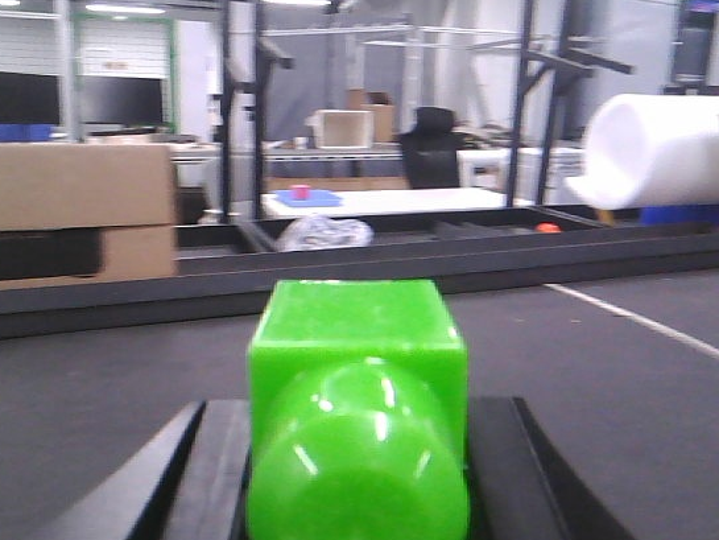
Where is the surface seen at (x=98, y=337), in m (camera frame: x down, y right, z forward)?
(0.101, -0.392, 0.985)

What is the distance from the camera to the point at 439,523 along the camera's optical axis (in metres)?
0.087

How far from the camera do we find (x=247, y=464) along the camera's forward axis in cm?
10.3

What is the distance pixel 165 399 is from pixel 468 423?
76.7 cm

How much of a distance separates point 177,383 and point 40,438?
0.591ft

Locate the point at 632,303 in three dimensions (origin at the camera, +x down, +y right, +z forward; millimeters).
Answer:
(63, 523, 1285)

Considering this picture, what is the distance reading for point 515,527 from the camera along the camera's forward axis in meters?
0.089

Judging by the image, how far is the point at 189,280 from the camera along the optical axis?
3.272ft

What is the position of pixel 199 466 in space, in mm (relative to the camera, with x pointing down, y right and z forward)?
(31, -25, 105)

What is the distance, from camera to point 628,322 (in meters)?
1.172

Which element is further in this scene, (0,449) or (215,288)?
(215,288)

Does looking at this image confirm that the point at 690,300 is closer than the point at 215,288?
No

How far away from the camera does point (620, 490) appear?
26.79 inches

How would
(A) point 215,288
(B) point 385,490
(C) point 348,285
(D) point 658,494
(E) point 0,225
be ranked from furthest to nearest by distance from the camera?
(A) point 215,288, (E) point 0,225, (D) point 658,494, (C) point 348,285, (B) point 385,490

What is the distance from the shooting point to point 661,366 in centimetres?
98.0

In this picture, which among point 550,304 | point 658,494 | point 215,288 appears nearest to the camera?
point 658,494

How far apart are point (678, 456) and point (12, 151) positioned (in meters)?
0.893

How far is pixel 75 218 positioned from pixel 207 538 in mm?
881

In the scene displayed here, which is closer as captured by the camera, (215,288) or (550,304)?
(215,288)

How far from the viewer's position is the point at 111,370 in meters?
0.922

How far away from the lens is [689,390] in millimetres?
906

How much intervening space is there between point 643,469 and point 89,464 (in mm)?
588

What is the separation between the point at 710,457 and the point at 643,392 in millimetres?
159
